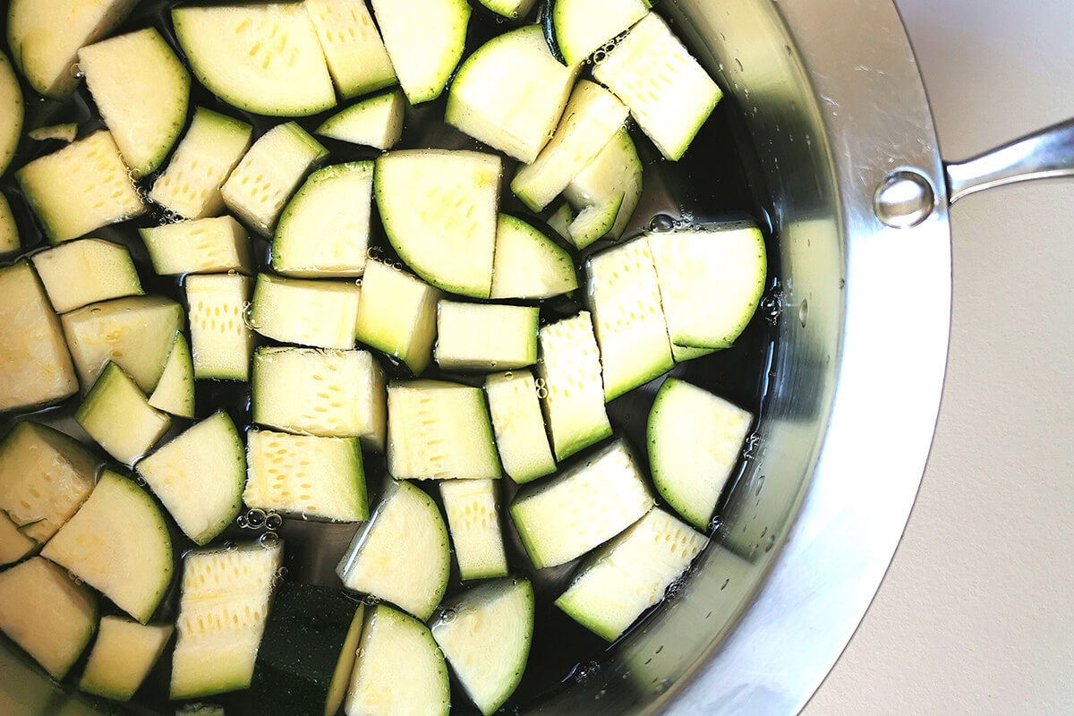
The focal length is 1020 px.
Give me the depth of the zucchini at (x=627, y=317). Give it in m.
Somewhere near 0.216 meters.
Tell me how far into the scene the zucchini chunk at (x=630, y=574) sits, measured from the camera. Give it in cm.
Depth: 21.9 centimeters.
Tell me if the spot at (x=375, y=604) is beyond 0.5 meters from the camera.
No
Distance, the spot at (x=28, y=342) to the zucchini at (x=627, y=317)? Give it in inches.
That's roughly 5.0 inches.
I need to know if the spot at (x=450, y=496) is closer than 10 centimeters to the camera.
No
